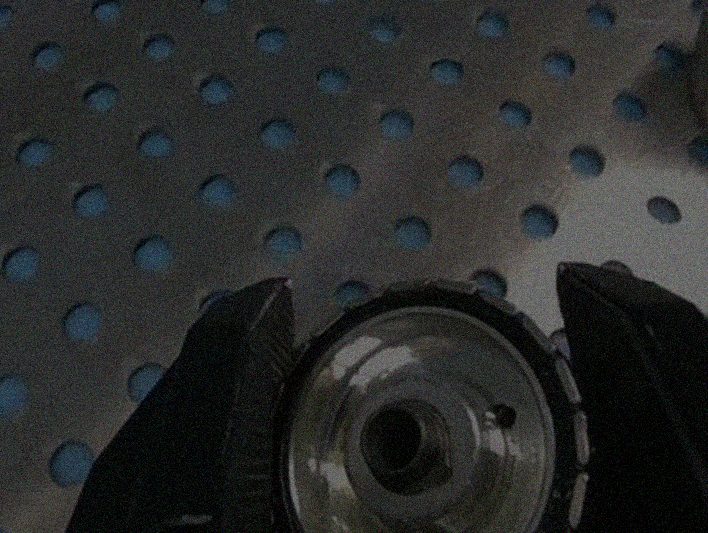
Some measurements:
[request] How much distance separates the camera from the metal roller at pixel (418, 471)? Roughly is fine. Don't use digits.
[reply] Nine centimetres.
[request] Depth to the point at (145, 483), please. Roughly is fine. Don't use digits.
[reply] Seven centimetres.
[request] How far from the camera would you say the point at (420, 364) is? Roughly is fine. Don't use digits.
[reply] Nine centimetres.
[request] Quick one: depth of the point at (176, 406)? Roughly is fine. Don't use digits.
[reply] Eight centimetres.
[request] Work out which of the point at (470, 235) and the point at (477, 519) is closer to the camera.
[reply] The point at (477, 519).
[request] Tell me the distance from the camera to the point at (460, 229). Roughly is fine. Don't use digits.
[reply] Fourteen centimetres.
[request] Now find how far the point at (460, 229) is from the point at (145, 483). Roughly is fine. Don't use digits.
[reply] Eight centimetres.
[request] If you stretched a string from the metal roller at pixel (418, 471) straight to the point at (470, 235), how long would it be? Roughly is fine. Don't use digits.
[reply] Six centimetres.
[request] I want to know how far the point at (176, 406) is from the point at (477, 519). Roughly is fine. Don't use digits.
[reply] Three centimetres.
